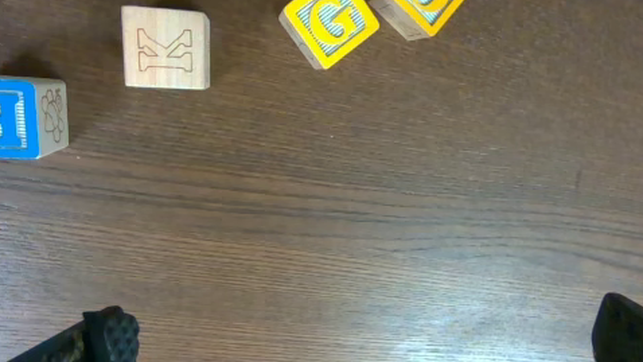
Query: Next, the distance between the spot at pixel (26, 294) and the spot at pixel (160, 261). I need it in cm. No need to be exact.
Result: about 6 centimetres
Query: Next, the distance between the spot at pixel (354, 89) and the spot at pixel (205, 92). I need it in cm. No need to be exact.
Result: about 7 centimetres
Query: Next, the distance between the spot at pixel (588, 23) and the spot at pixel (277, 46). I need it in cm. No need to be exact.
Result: about 17 centimetres
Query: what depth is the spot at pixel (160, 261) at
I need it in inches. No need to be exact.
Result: about 9 inches
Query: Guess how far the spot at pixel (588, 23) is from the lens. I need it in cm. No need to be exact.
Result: about 23 centimetres
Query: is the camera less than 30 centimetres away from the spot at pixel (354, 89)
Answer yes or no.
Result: yes
